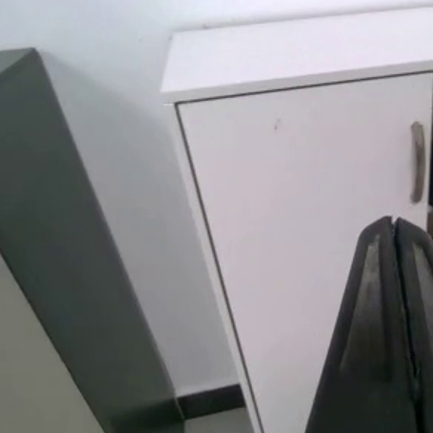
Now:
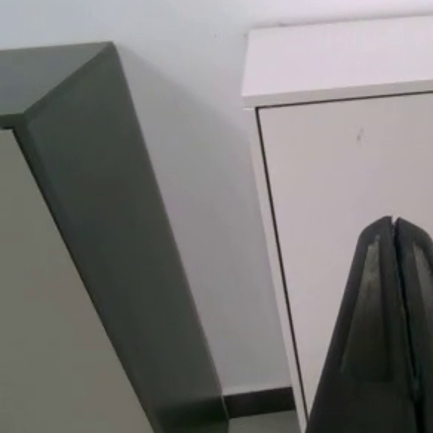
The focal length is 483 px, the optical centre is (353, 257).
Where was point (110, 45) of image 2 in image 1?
[32, 51]
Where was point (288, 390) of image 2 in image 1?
[237, 388]
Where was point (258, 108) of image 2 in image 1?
[177, 104]
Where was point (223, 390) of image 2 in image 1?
[176, 392]
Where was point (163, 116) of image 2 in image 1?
[93, 121]
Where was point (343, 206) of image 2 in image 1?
[268, 194]
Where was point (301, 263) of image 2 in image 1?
[233, 250]
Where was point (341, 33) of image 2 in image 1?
[261, 33]
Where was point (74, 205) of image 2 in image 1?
[3, 206]
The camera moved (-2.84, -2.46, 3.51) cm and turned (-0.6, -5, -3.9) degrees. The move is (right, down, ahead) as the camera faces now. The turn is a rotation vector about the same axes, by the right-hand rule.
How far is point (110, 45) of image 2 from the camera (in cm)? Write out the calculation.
Same point in image 1: (32, 51)
Lens distortion: too large to triangulate
Depth ≈ 55.9 cm
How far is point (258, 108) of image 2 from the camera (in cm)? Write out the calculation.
Same point in image 1: (177, 104)
Lens distortion: small
With the camera's turn undone = (177, 104) rotated by (0.6, 5, 3.9) degrees = (233, 93)
Shift in x = 233 − 258 = -25 px
Pixels from centre = 233 − 353 = -120 px
Depth = (focal length × move right − pixels from centre × move ahead) / shift = (483 × (-2.84) − (-120) × 3.51) / (-25) = (-1371.72 − (-421.2)) / (-25) = -950.52 / (-25) = 38.0 cm
